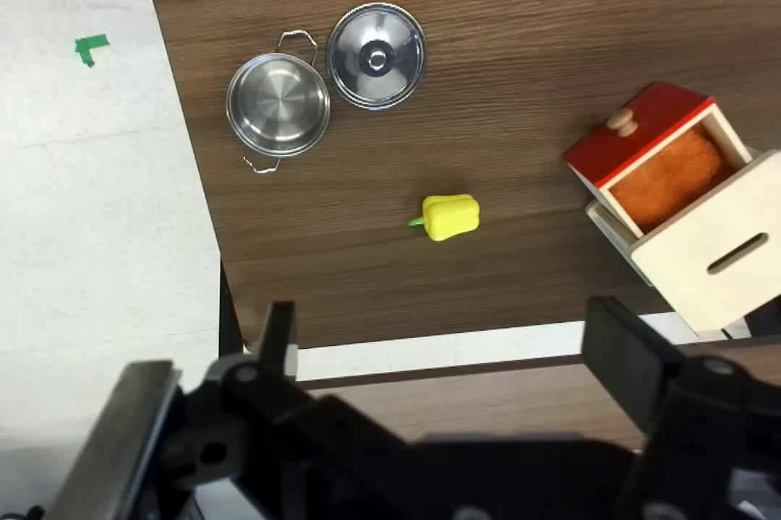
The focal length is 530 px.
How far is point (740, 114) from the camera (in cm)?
54.5
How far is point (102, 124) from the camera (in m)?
1.315
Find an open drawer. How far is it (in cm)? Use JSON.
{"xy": [651, 124], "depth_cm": 49.0}
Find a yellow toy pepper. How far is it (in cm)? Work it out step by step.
Position in the image: (450, 217)
Opposite edges: (411, 219), (479, 216)
Apparent size = sqrt((479 - 411)^2 + (219 - 216)^2) = 68 px
Actual size: about 7.7 cm
Distance = focal length * actual size / apparent size = 530 * 7.7 / 68 = 60.0 cm
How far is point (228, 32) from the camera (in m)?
0.504
